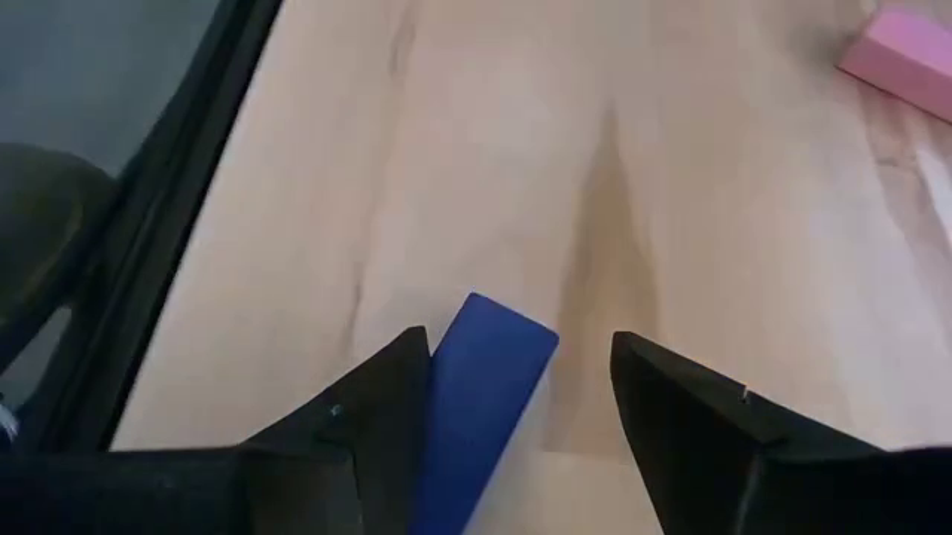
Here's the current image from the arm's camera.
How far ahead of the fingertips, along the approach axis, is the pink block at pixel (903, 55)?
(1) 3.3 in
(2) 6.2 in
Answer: 1
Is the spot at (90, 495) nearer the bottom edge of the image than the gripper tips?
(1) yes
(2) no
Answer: 1
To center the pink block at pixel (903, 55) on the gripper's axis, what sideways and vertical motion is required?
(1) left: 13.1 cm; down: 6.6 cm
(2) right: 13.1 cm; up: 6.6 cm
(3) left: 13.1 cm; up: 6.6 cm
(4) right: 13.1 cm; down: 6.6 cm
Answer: 2
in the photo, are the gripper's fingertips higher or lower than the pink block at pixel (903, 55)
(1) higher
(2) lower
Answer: 2
